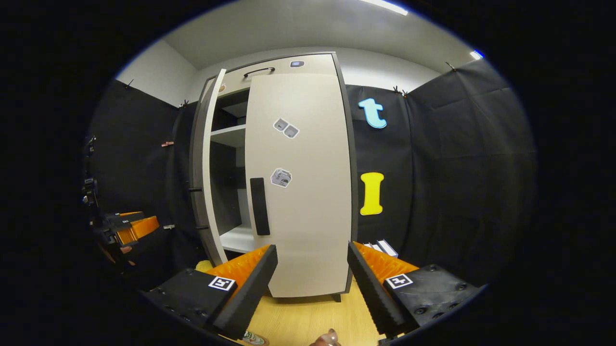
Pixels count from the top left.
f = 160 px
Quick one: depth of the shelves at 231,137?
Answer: Roughly 51.8cm
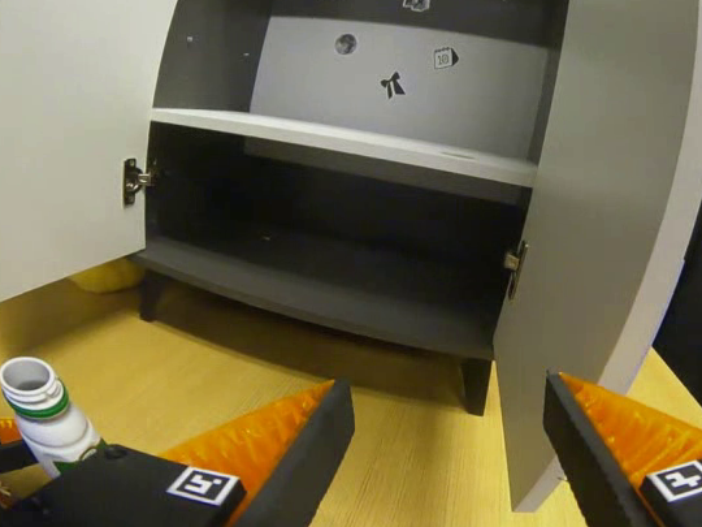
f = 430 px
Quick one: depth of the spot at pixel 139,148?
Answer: Roughly 47.0cm
